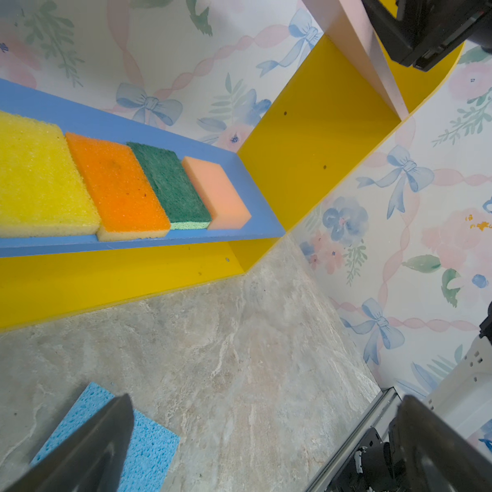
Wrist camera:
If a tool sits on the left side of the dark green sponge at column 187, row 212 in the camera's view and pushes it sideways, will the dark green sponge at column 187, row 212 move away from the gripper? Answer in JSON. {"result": "no"}
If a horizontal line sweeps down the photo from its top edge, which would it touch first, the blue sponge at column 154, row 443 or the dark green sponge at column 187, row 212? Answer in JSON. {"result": "the dark green sponge"}
